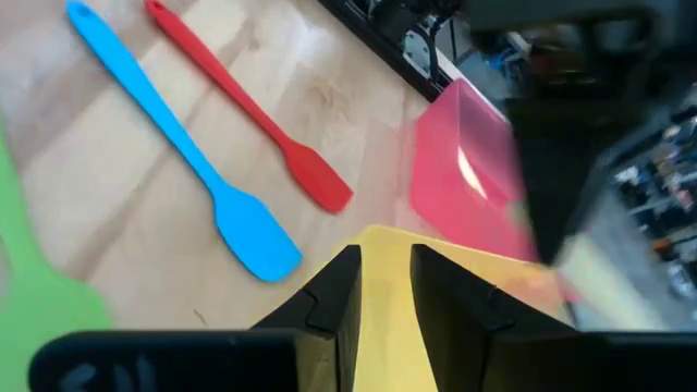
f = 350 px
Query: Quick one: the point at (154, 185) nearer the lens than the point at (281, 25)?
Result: Yes
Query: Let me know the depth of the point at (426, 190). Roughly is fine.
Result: Around 0.34 m
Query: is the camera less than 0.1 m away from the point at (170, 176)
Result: No
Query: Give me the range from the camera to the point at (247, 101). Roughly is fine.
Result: Around 0.27 m
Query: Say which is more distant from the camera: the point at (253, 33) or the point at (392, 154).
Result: The point at (392, 154)
